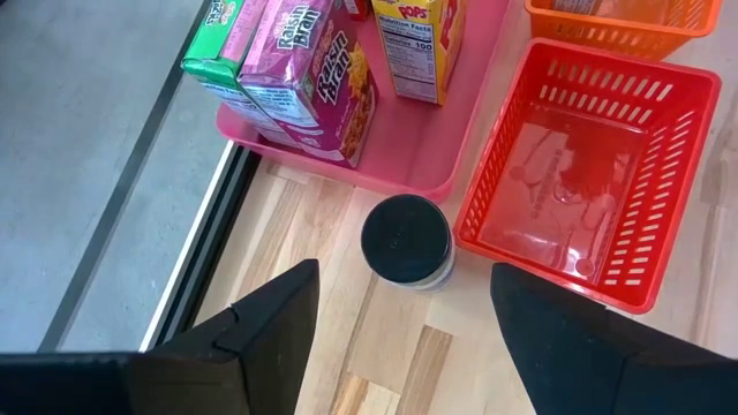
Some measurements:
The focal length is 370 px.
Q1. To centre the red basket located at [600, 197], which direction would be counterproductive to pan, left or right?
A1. left

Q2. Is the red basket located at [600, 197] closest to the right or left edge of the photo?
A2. right

